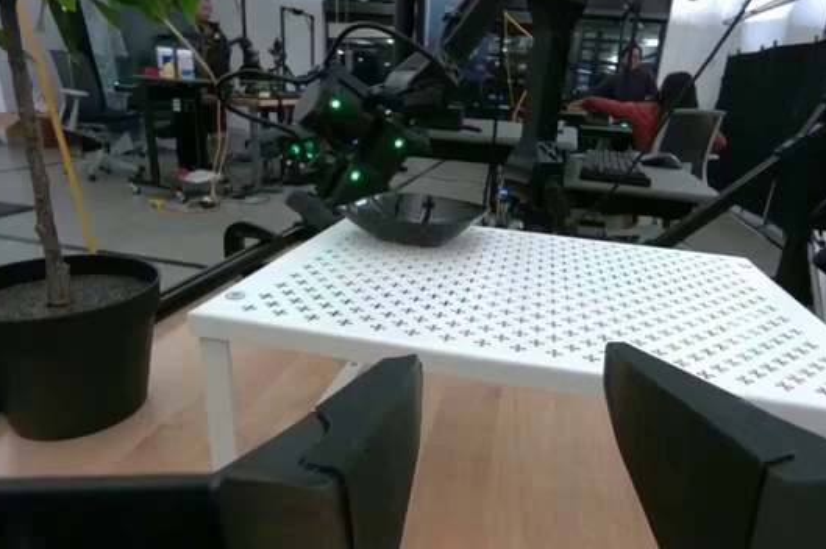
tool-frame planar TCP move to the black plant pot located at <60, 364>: Left by 26 cm, then down by 11 cm.
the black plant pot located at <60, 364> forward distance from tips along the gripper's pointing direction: 18 cm.
